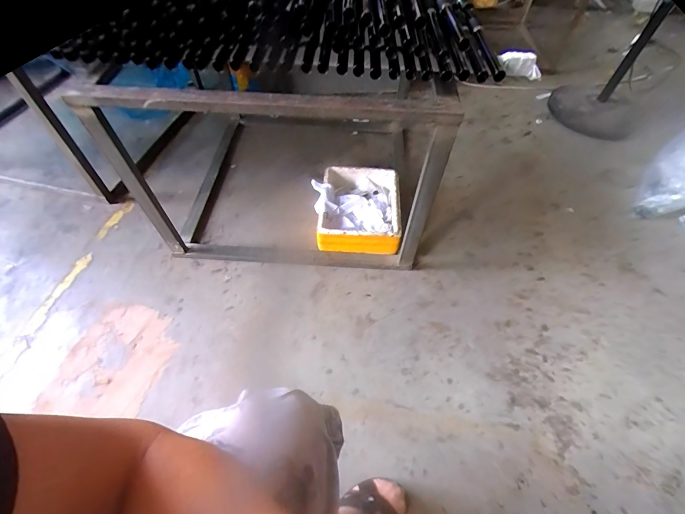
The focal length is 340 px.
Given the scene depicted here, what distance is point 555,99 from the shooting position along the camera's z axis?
1.411m

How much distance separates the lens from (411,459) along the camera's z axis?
27.76 inches

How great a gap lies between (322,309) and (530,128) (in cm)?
111.9

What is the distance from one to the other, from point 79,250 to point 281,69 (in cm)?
83.8

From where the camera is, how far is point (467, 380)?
2.608ft

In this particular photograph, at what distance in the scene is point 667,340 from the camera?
0.846 metres

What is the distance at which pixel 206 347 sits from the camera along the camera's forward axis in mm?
827

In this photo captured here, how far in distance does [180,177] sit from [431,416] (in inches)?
40.90

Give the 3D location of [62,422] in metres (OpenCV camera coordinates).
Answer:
(-0.200, 0.118, 0.240)

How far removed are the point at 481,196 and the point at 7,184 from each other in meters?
1.572

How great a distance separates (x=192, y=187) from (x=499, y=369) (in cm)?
103.1

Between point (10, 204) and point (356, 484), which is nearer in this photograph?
point (356, 484)

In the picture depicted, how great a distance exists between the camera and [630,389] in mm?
774

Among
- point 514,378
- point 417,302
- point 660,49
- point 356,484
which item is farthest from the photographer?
point 660,49

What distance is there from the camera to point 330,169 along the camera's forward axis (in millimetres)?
1039

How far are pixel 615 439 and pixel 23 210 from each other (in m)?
1.706

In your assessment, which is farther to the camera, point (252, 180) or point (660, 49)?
point (660, 49)

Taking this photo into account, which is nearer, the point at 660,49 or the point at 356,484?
the point at 356,484

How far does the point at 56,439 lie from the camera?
227 millimetres

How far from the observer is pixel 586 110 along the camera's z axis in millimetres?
1369

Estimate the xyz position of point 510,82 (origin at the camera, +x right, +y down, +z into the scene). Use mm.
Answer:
(729, -756, 1464)

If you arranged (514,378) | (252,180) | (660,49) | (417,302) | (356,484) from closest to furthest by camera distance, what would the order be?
(356,484) < (514,378) < (417,302) < (252,180) < (660,49)

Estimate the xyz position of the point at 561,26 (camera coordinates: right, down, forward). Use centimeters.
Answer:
(96.5, -101.6, 149.0)
